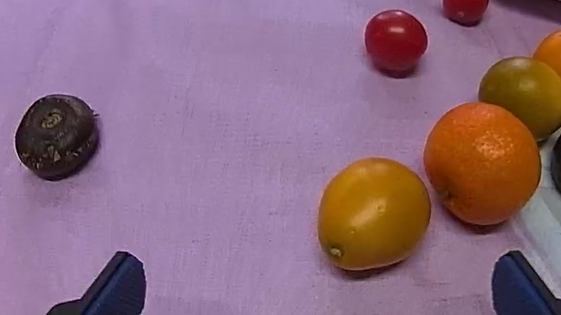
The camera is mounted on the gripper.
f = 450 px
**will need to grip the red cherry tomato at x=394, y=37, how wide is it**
3.0 centimeters.

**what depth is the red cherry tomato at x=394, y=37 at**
20.4 centimeters.

